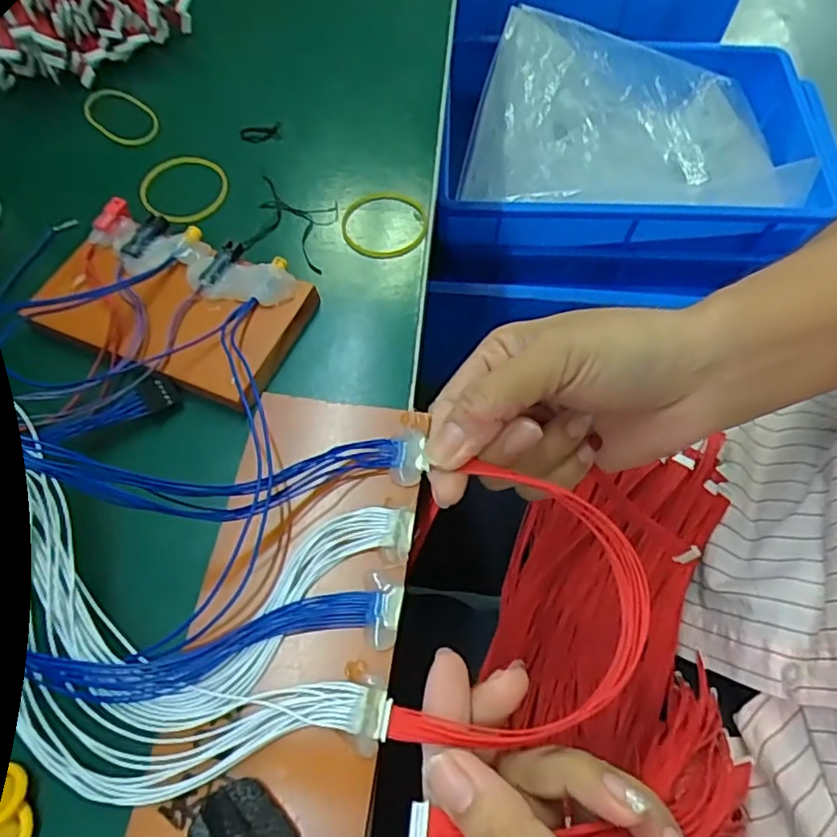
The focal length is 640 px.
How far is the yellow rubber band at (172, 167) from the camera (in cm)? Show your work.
Opposite edges: (138, 190), (229, 190)
Actual size ≈ 5.0 cm
Apparent size = 229 - 138 = 91 px
Depth = focal length × actual size / apparent size = 640 × 5.0 / 91 = 35.2 cm
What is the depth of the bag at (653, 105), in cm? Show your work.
Opposite edges: (480, 95), (813, 187)
Actual size ≈ 40.7 cm
Apparent size = √((813 - 480)² + (187 - 95)²) = 345 px
Depth = focal length × actual size / apparent size = 640 × 40.7 / 345 = 75.5 cm
